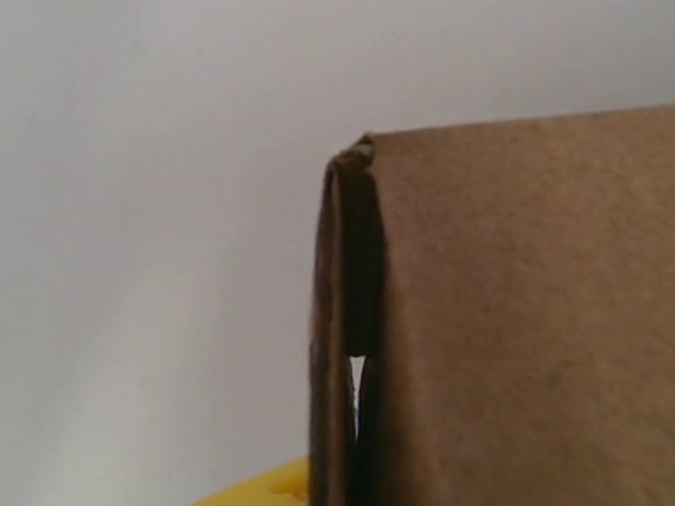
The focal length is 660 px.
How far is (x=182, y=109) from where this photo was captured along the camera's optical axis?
0.205m

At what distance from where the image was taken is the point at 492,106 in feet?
0.599

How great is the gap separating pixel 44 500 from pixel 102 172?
5.02 inches

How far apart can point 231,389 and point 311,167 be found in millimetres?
79

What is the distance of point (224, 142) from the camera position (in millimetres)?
204

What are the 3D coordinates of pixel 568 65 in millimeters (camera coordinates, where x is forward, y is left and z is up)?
(176, -63, 51)

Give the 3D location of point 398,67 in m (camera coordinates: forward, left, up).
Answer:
(0.187, -0.018, 0.053)

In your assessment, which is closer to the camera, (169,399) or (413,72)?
(413,72)

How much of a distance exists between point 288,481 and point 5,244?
7.37 inches

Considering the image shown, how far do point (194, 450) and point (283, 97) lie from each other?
0.403ft

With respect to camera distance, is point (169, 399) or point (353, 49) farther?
point (169, 399)

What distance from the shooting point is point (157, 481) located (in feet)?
0.766

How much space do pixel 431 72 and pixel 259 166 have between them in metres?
0.059

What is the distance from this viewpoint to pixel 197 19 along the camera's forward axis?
199 millimetres

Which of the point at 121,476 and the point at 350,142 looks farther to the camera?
the point at 121,476

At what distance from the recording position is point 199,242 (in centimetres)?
21.2

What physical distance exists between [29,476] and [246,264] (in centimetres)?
12.4

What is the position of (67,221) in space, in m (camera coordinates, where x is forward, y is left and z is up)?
(0.223, 0.091, 0.011)

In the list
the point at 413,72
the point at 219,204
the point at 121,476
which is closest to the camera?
the point at 413,72

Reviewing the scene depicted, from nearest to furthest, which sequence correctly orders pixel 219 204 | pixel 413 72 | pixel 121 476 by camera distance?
pixel 413 72
pixel 219 204
pixel 121 476

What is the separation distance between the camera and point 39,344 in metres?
0.235

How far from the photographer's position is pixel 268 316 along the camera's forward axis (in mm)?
211

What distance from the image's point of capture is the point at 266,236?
0.676 ft
